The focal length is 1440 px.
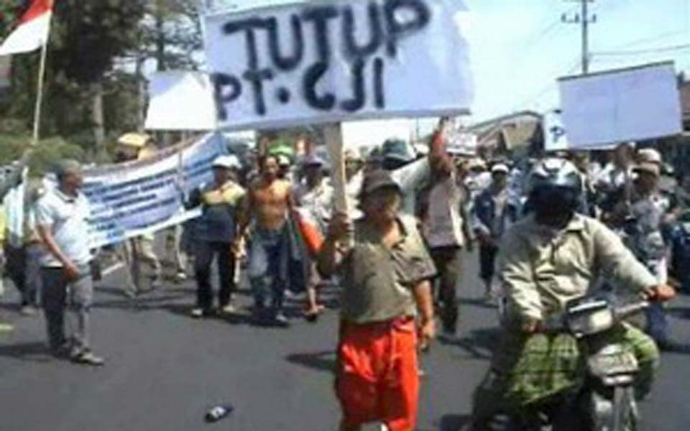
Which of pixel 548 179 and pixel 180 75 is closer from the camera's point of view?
pixel 548 179

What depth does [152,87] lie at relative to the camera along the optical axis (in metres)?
14.5

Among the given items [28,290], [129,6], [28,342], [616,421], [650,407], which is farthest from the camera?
[129,6]

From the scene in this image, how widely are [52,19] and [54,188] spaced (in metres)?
31.0

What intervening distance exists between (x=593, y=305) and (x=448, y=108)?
1.29 metres

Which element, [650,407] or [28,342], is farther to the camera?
[28,342]

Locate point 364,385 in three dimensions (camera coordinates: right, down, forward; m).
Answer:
(0.09, 0.77, 6.54)

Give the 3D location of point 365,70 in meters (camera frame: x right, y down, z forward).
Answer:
(0.10, -0.69, 6.89)

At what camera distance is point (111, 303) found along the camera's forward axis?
15.0 meters

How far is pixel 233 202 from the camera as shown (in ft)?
45.7

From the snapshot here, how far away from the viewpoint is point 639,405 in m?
8.76

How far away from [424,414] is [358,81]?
260 cm

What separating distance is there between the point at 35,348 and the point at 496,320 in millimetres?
4130

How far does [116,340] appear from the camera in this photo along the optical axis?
39.7 ft

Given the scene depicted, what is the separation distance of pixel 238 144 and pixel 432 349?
547 inches

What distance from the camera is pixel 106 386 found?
9.88 m

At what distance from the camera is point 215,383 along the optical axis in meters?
9.98

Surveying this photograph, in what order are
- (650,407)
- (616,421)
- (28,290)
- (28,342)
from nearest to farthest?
(616,421)
(650,407)
(28,342)
(28,290)

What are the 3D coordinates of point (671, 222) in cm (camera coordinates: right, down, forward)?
(264, 6, 1166)

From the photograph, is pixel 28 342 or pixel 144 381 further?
pixel 28 342

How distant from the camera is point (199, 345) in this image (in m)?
11.8

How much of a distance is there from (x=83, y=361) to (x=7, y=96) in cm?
3483

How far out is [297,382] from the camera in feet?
32.7
